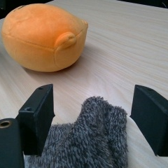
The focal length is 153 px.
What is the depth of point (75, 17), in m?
0.242
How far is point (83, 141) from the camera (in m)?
0.116
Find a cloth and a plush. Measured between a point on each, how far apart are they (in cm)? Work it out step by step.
Cloth: at (98, 133), depth ~ 12.7 cm
Plush: at (42, 36), depth ~ 21.5 cm
Gap across the image ~ 12.7 cm
Depth gap = 21.5 - 12.7 = 8.8 cm
Total distance = sqrt(gap across the image**2 + depth gap**2) = sqrt(12.7**2 + 8.8**2) = 15.5 cm
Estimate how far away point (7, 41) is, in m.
0.236
